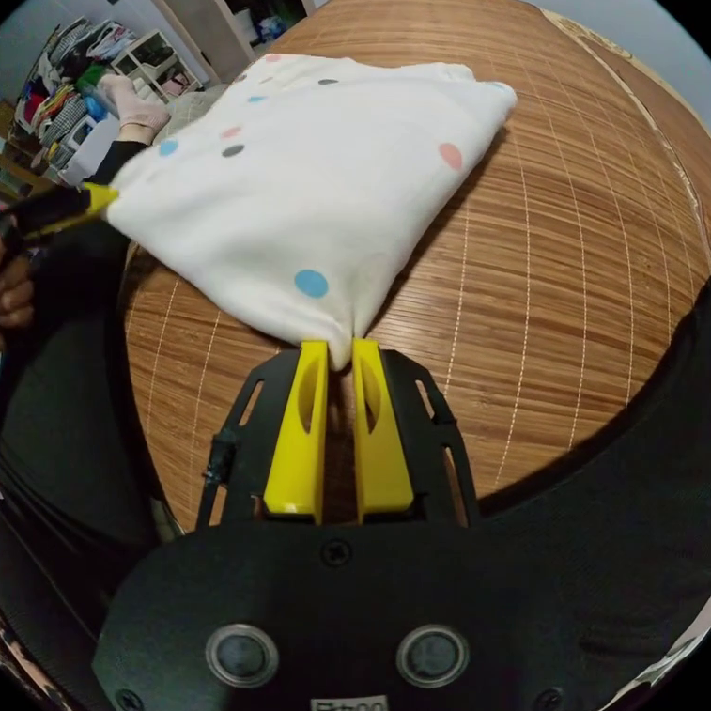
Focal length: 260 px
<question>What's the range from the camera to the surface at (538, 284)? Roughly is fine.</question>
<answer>I'd say 0.21 meters.</answer>
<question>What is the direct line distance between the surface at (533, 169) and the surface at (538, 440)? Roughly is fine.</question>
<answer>roughly 0.29 meters</answer>
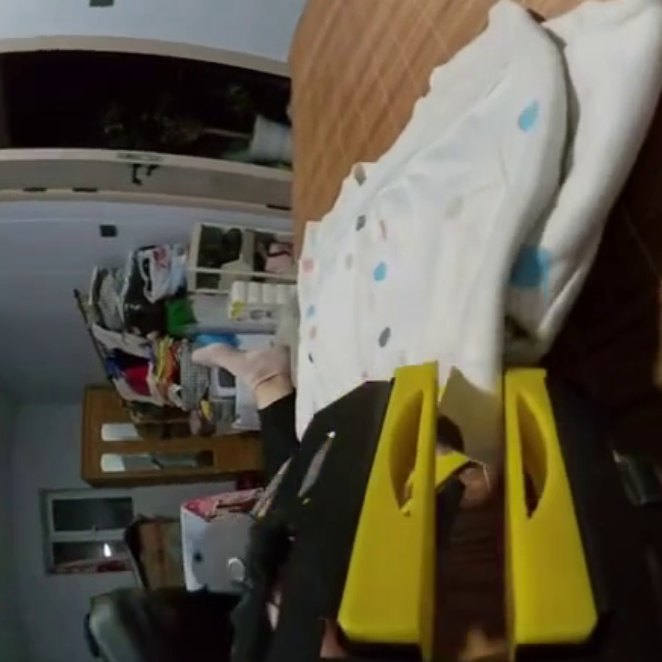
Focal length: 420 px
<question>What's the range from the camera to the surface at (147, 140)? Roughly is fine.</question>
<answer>I'd say 3.45 meters.</answer>
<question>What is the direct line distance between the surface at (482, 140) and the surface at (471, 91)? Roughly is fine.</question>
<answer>roughly 0.07 meters</answer>
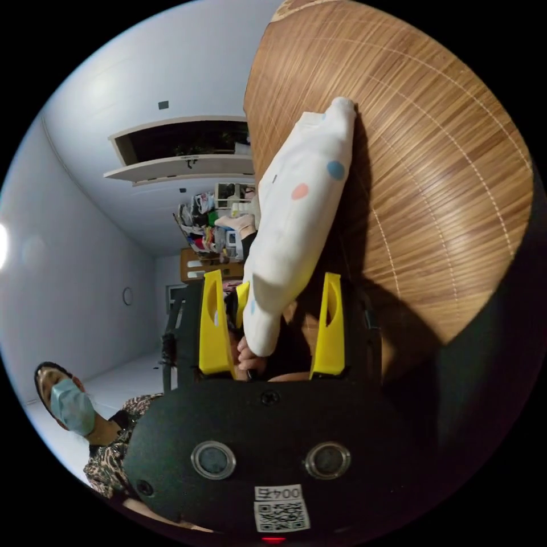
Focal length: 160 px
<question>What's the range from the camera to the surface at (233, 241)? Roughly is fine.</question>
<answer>I'd say 2.91 meters.</answer>
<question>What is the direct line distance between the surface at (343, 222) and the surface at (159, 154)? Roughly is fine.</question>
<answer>roughly 3.90 meters</answer>
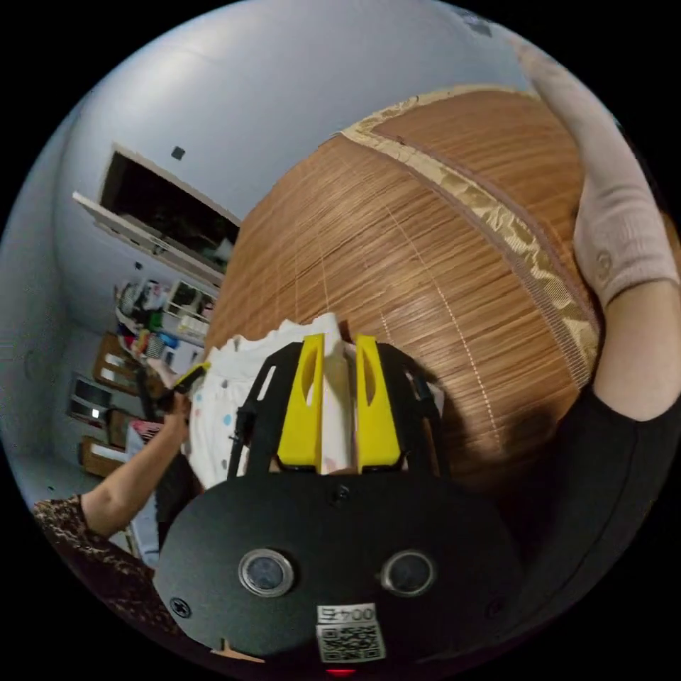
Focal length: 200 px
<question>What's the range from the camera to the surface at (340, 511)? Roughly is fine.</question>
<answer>I'd say 0.04 meters.</answer>
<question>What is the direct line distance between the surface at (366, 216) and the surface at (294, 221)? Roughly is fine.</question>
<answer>roughly 0.32 meters</answer>
